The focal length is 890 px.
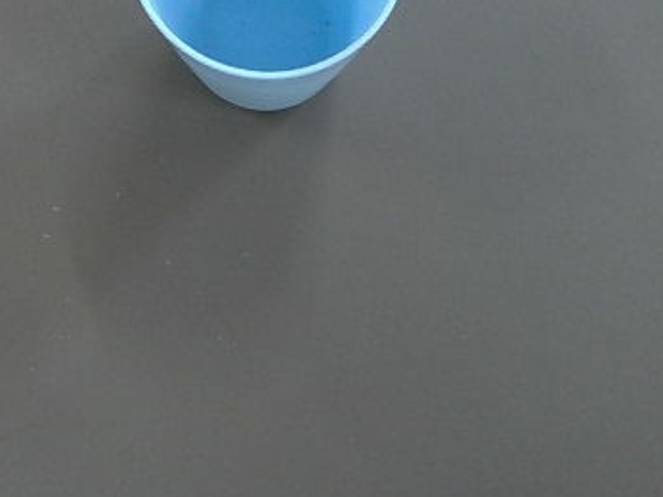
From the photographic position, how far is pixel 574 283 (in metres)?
0.315

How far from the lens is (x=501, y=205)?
0.316 metres

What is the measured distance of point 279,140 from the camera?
1.028ft

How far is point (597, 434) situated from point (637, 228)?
0.236ft

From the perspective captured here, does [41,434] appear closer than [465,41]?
Yes

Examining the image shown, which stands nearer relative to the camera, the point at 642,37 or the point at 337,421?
the point at 337,421

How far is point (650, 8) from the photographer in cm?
32.8

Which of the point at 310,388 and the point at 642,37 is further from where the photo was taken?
the point at 642,37

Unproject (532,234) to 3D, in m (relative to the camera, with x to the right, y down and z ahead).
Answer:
(0.069, -0.005, 0.316)

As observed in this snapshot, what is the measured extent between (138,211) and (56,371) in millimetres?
61

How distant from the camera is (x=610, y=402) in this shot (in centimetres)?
31.2

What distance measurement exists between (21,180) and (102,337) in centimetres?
6.2

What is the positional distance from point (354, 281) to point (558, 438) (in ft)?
0.280

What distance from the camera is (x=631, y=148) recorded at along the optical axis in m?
0.322

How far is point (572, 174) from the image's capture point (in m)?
0.319

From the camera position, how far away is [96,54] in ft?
1.022

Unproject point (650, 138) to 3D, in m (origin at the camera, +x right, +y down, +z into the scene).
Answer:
(0.112, -0.039, 0.323)

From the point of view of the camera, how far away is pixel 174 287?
30.5 centimetres

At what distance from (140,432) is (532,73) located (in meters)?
0.186

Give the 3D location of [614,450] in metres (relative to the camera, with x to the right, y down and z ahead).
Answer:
(0.094, 0.067, 0.310)

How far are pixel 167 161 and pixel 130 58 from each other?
0.041 m
